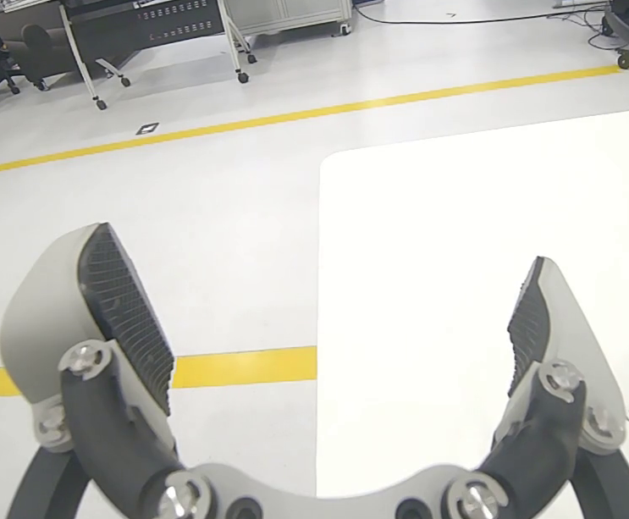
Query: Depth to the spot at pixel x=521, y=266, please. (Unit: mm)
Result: 341 mm
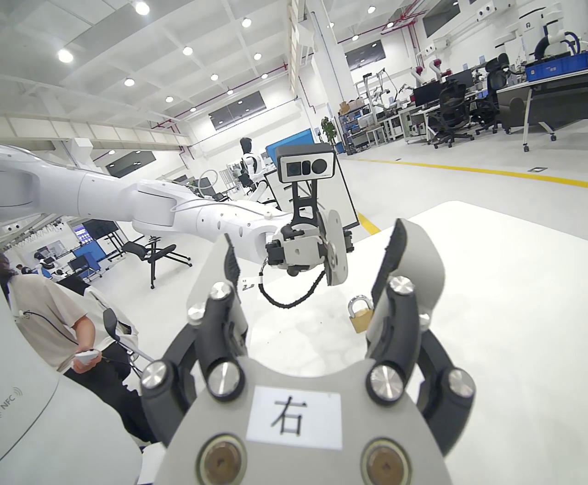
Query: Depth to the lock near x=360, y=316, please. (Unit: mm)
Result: 345 mm
